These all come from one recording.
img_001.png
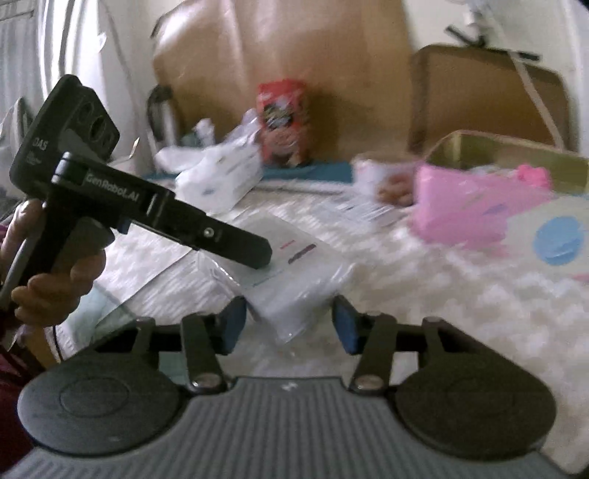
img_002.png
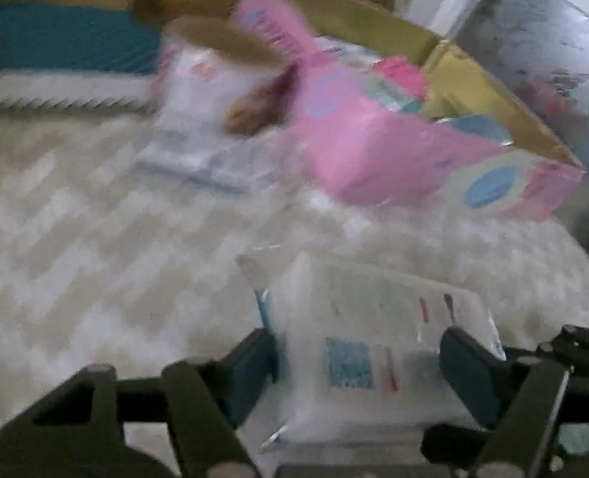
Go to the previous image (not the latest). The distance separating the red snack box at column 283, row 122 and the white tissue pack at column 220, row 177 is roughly 230 millimeters.
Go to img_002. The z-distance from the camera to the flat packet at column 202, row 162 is 238 millimeters.
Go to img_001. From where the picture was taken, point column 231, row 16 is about 516 millimeters away.
